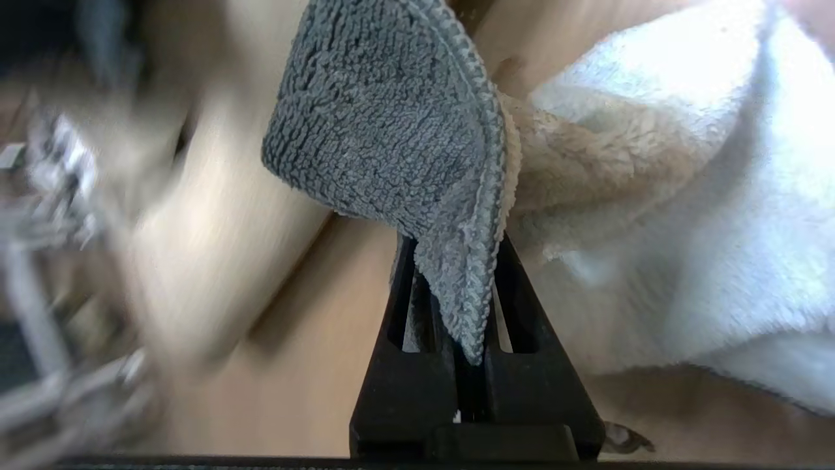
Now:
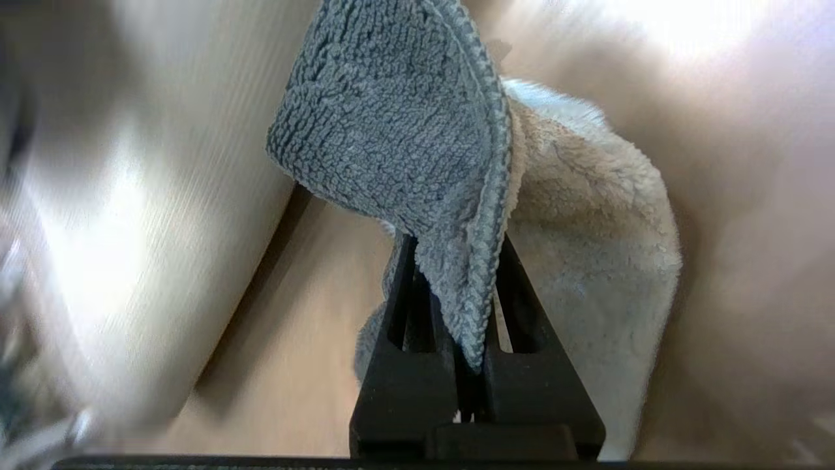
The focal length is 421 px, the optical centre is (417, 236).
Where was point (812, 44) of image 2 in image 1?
out of view
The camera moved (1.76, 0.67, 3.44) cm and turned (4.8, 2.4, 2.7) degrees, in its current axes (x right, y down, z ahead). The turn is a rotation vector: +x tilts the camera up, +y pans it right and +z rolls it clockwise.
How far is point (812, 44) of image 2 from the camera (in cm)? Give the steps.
Match in image 1: out of view, so can't triangulate
Depth by eye ≈ 12.3 cm
